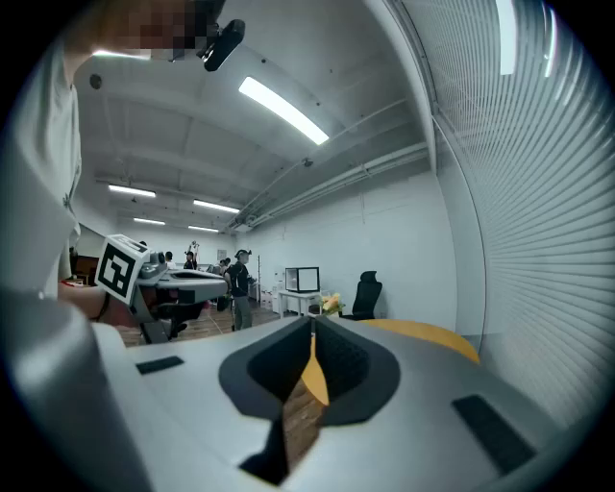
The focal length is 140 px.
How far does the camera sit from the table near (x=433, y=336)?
Approx. 668 millimetres.
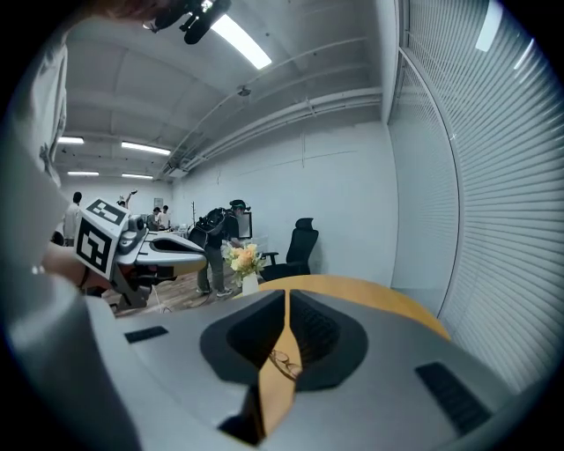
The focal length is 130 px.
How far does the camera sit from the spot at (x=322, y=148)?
Approx. 1924 millimetres.
